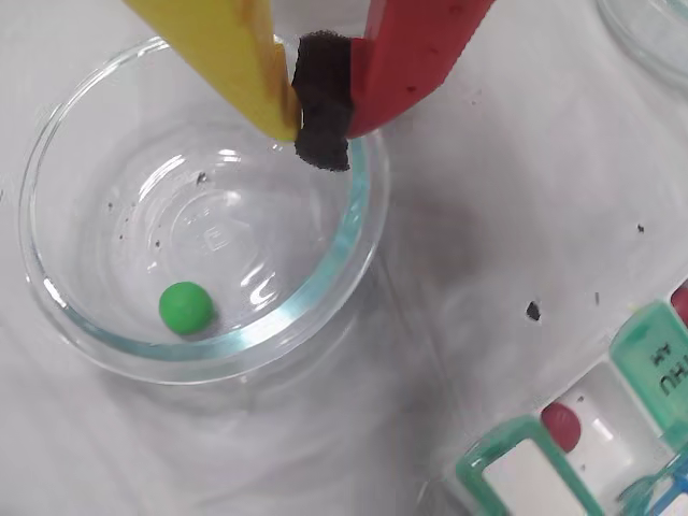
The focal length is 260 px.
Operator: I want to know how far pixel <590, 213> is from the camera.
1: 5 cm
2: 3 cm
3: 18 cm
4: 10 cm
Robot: 3
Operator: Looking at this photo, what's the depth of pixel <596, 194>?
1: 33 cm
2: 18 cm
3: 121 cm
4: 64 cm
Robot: 2
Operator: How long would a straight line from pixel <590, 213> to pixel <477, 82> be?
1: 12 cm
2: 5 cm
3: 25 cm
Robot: 1
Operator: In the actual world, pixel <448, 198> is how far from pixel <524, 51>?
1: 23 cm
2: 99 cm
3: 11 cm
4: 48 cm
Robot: 3
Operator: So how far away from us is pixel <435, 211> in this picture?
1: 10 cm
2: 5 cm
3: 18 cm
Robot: 3
